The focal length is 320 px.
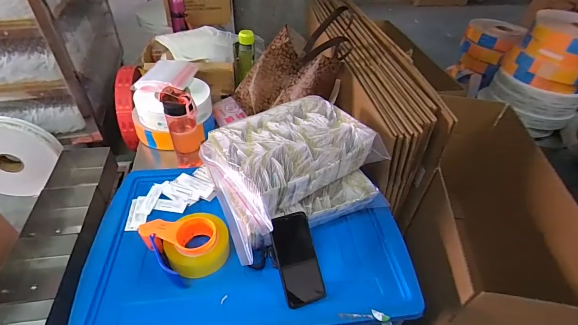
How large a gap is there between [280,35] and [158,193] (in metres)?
0.57

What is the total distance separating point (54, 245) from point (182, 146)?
39.1cm

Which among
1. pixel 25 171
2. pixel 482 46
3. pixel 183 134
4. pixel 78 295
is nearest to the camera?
pixel 78 295

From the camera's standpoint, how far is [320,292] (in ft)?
1.99

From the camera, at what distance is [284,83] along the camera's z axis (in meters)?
1.00

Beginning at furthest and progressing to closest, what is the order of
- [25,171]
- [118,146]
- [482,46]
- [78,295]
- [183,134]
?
[482,46], [118,146], [25,171], [183,134], [78,295]

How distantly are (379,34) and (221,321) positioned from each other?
108.1 cm

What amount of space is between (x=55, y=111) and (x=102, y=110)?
201mm

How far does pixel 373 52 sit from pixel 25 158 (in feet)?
4.40

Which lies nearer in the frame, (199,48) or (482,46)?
(199,48)

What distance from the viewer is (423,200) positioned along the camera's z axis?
36.97 inches

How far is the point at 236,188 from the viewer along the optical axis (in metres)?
0.60

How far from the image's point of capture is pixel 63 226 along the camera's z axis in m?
0.84

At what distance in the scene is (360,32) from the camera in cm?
115.8

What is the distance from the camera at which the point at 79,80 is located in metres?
1.23

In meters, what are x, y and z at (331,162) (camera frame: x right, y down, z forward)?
(0.082, 0.000, 0.608)

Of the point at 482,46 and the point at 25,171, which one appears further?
the point at 482,46

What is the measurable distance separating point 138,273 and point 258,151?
13.45 inches

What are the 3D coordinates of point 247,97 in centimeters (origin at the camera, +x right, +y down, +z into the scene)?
(-12.9, -20.2, 98.8)

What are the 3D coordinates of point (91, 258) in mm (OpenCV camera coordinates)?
(-394, 191, 634)

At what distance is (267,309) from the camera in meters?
0.58

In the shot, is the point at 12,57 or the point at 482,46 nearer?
the point at 12,57

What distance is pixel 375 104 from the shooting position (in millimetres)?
811
